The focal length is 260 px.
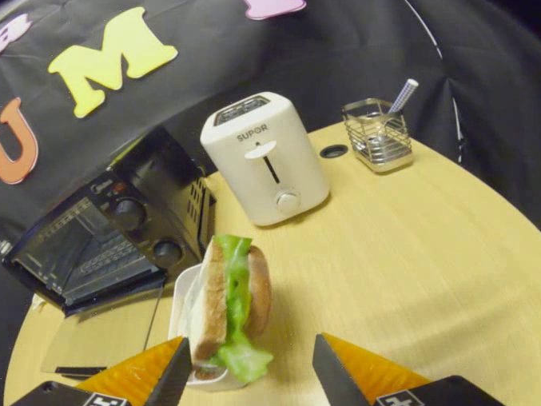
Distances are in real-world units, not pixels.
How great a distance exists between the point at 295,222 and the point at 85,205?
25.8 cm

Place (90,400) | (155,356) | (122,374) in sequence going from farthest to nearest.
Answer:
(155,356) → (122,374) → (90,400)

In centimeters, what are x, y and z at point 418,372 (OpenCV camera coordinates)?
(11.5, 13.0, 12.4)

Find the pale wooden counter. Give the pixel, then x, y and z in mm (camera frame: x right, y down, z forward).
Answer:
[405,266], at (128, 61, 211)

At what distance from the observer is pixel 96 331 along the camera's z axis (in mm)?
291

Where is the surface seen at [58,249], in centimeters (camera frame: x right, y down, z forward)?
(-41.6, 8.7, 37.4)

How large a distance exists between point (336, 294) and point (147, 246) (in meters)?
0.216

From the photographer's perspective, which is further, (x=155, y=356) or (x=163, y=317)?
(x=163, y=317)

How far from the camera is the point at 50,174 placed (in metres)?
0.631

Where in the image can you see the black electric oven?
(110,226)

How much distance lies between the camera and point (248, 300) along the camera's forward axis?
0.155 metres

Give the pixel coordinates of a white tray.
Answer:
(179,294)

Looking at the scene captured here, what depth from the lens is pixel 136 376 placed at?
0.247 feet

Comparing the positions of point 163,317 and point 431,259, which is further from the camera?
point 163,317

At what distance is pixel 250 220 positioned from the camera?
1.135ft

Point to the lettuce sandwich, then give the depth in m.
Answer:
(230,298), 0.150 m

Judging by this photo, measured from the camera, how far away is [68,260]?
0.387 m

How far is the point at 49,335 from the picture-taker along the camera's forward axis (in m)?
0.328

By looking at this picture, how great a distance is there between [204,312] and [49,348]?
503 mm

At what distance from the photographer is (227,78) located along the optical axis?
0.587 metres

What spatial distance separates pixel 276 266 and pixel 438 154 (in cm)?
30.0
